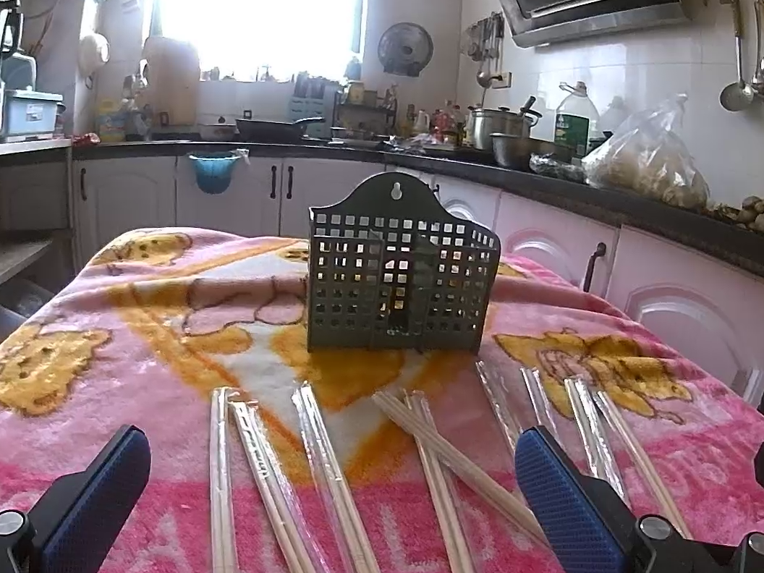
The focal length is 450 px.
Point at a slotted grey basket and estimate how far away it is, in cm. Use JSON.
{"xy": [400, 272], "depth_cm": 40.2}
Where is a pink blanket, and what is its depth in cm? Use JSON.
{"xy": [171, 315], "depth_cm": 46.2}
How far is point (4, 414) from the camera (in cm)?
26.2
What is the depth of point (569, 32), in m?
1.20
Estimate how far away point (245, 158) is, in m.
1.55
